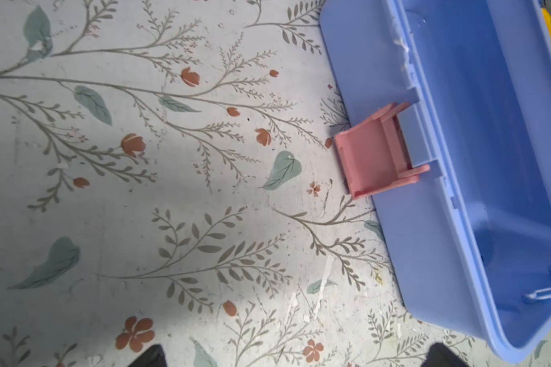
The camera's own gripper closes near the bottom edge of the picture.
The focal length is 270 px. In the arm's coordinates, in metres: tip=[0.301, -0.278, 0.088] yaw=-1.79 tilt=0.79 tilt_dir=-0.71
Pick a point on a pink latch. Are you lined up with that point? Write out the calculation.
Pink latch: pixel (371, 146)
Going straight down, the gripper lands at: (238, 323)
Offset right in the image ≈ 0.080 m
Offset up in the image ≈ 0.106 m
Image right, in the arm's axes = (cos(yaw), sin(yaw)) = (cos(-1.79), sin(-1.79)) = (-0.217, -0.976)
Image up, in the arm's axes = (-sin(yaw), cos(yaw)) = (0.976, -0.217)
Move = offset right × image right + offset up × image up = 0.080 × (-0.217, -0.976) + 0.106 × (0.976, -0.217) = (0.086, -0.101) m
New position = tip + move = (0.301, -0.278) + (0.086, -0.101) = (0.387, -0.379) m
Length of the move = √(0.086² + (-0.101)²) = 0.133 m
Lined up (within 0.02 m)? 0.133 ≥ 0.02, so no
